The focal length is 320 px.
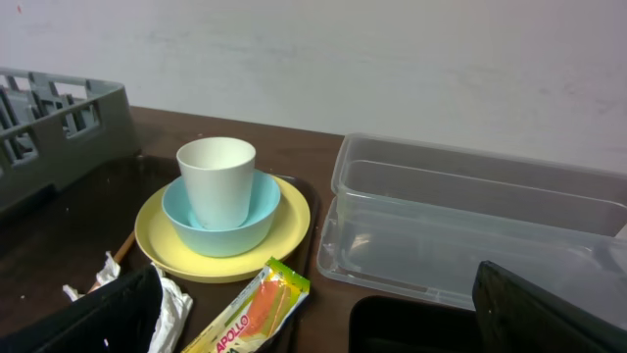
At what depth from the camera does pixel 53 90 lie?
48.2 centimetres

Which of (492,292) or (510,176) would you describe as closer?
(492,292)

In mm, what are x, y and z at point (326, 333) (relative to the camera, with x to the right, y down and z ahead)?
(13, 129, 258)

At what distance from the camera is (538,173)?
342 millimetres

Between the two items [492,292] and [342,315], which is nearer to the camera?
[492,292]

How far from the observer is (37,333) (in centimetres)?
6.0

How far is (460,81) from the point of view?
52.6 cm

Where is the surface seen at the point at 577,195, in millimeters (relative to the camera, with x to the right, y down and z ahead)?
(288, 22, 340)

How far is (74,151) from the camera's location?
15.09 inches

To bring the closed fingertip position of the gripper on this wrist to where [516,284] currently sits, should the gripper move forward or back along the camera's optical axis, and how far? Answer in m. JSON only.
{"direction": "back", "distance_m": 0.021}

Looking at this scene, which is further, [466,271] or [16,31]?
[16,31]

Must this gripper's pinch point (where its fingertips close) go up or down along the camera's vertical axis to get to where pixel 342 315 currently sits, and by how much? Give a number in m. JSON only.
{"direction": "down", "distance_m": 0.086}

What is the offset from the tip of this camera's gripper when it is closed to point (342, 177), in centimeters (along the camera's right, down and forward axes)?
(2.8, -3.2, 18.7)

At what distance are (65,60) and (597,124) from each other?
3.233ft

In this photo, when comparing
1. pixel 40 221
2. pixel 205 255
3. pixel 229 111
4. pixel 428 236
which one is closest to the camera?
pixel 428 236

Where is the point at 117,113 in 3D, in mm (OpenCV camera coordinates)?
(-275, -88, 448)

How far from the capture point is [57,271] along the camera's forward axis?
0.287m

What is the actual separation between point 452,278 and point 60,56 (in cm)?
79.5

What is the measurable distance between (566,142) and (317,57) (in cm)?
45.2

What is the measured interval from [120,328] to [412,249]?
9.71 inches

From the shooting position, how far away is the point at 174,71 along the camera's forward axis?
606 mm

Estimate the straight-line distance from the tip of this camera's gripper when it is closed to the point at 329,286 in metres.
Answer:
0.216

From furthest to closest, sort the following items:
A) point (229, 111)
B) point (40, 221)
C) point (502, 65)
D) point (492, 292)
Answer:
point (229, 111)
point (502, 65)
point (40, 221)
point (492, 292)

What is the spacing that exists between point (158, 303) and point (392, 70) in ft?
1.719

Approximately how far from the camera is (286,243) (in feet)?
1.089

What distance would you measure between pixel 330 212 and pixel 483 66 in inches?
14.14

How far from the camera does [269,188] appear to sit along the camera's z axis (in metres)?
0.352
